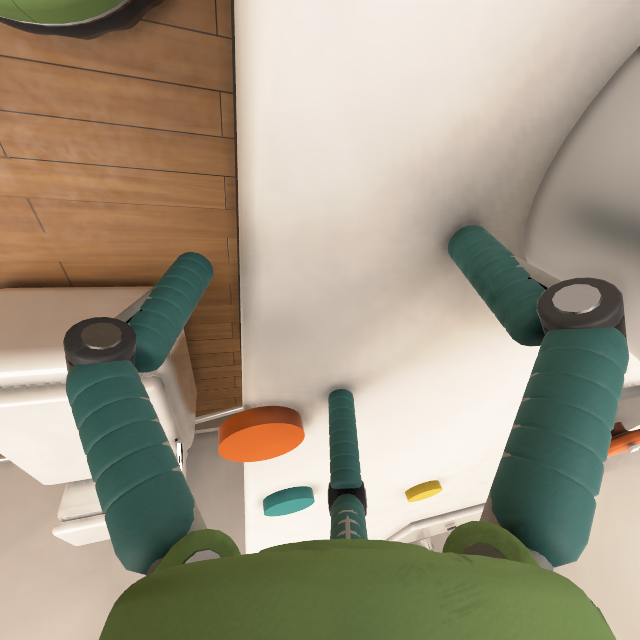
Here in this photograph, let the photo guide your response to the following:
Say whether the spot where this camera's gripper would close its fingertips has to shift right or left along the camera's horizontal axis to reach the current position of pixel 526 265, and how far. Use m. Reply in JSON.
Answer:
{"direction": "right", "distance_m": 0.049}

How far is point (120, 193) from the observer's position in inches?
32.93

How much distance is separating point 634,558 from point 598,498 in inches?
4.21

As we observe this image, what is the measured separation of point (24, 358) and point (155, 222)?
0.495m

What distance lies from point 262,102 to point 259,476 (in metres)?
0.239

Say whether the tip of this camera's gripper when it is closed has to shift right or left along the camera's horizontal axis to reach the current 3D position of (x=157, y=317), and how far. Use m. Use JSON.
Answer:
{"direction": "left", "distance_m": 0.050}

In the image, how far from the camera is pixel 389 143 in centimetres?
7.9

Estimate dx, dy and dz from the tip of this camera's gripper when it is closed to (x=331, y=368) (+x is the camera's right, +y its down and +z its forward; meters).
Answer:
(0.000, 0.027, 0.018)

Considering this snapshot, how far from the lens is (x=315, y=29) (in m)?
0.060

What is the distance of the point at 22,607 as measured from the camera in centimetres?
114.7

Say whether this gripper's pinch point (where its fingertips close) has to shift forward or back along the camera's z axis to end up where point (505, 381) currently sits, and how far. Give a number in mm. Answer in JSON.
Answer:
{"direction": "forward", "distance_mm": 81}

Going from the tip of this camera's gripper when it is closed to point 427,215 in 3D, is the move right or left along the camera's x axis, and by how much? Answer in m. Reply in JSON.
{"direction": "right", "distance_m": 0.030}

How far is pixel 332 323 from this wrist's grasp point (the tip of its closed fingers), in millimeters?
7

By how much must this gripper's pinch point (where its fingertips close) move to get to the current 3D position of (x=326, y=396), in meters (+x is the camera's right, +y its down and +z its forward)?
(-0.002, 0.046, 0.037)

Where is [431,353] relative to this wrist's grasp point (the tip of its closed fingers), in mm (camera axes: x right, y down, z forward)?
(54, 21, 30)

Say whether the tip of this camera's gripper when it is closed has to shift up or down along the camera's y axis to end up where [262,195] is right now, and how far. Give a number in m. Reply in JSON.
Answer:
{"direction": "up", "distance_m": 0.031}

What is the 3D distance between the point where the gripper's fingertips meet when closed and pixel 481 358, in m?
0.106

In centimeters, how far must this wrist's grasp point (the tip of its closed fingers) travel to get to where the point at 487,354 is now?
10.6

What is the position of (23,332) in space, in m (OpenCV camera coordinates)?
(-0.805, 0.034, 0.809)

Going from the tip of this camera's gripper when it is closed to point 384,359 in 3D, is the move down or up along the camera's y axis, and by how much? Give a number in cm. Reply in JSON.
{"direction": "down", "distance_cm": 2.3}
